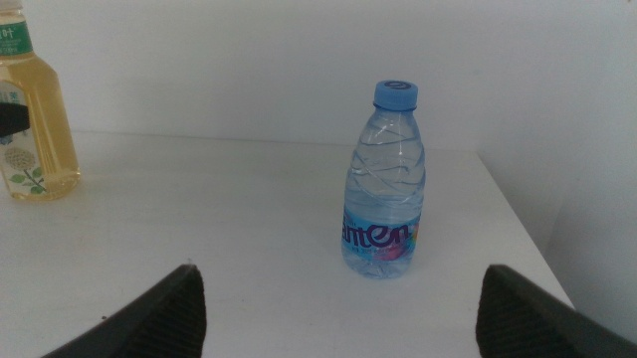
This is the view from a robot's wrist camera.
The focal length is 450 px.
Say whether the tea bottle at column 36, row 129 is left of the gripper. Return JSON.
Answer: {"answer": true}
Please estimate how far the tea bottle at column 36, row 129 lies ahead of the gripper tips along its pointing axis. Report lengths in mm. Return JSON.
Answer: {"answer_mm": 336}
